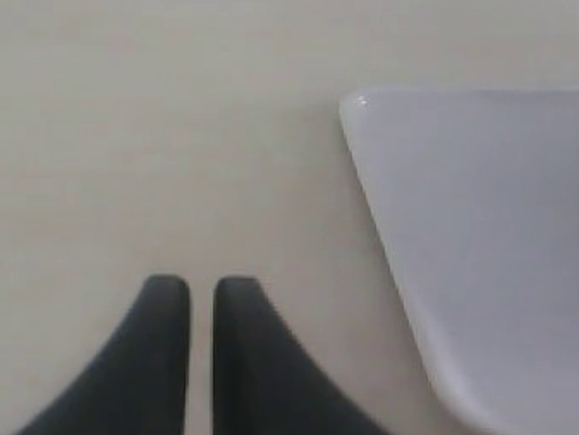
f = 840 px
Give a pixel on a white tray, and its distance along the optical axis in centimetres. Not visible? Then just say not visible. [543, 265], 44.3 cm
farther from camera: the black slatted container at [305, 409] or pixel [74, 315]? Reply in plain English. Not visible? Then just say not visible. not visible
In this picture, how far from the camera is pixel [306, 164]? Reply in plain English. It's roughly 48.6 cm from the lens.
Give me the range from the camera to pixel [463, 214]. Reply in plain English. Maybe 46.9 cm.
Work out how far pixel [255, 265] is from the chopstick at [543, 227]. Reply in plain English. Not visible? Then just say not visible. not visible
